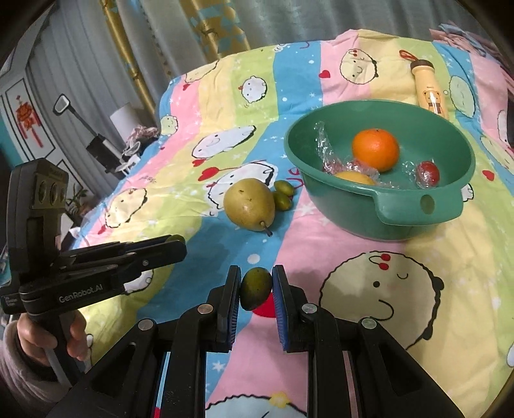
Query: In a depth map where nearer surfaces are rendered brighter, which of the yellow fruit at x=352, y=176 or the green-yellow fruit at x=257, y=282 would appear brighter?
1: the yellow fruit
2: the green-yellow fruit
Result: 2
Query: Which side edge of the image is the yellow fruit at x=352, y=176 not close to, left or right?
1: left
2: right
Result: 1
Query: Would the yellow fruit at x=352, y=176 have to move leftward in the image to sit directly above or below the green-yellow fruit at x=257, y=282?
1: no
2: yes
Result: 2
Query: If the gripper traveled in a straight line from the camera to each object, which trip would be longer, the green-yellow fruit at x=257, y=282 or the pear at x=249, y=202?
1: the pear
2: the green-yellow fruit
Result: 1
